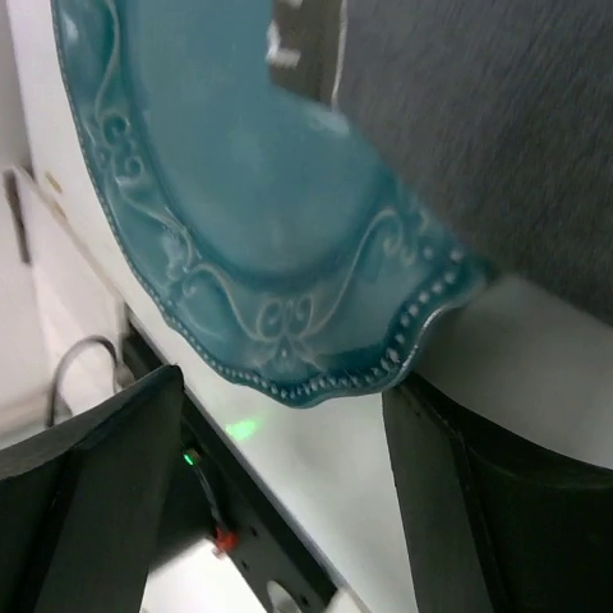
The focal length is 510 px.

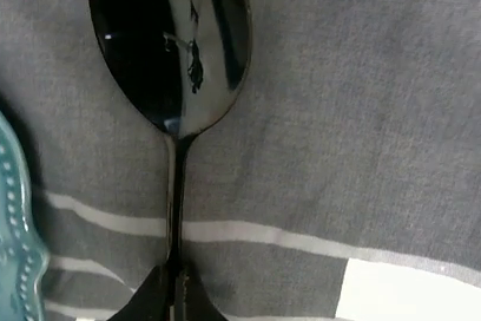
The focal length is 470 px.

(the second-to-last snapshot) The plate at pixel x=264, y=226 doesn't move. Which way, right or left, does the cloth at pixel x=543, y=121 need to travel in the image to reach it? left
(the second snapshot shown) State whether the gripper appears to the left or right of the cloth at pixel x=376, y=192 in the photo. left
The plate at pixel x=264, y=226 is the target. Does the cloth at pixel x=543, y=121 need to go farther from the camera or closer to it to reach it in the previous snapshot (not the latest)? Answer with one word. farther
